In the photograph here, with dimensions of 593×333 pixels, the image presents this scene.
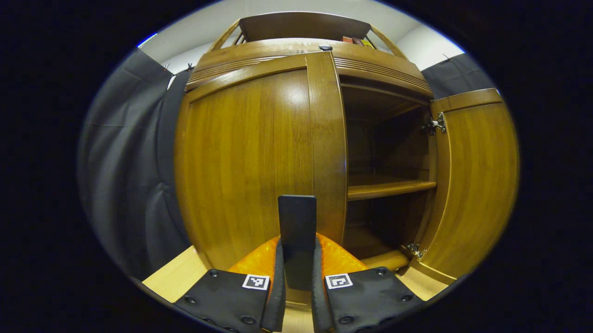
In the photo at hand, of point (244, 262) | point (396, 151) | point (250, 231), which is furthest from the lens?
point (396, 151)

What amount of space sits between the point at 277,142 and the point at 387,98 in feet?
0.92

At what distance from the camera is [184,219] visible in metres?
0.21

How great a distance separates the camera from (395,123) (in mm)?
372

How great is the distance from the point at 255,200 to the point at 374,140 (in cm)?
54.0

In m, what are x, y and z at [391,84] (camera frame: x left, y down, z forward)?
(-0.196, -0.194, 0.206)

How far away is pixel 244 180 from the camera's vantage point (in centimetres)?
16.5

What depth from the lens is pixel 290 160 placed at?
0.490 ft

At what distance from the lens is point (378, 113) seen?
366 millimetres

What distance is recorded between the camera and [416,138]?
28.8cm

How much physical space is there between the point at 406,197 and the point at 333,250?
1.260 ft

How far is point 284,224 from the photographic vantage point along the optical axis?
10.4 centimetres

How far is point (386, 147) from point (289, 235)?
0.49m

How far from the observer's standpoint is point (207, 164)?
0.18m

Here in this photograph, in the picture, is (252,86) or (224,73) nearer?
(252,86)

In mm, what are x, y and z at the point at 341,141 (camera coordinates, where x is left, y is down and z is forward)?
(-43, -29, 131)

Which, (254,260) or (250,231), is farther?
(250,231)
